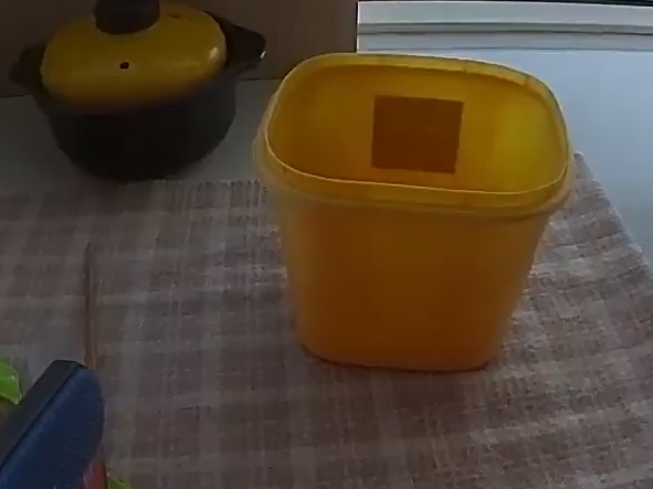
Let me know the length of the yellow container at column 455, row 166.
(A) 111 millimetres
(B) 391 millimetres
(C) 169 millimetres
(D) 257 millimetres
C
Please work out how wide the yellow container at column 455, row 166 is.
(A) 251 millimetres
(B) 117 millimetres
B
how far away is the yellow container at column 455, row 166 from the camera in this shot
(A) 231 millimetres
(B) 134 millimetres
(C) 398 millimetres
C
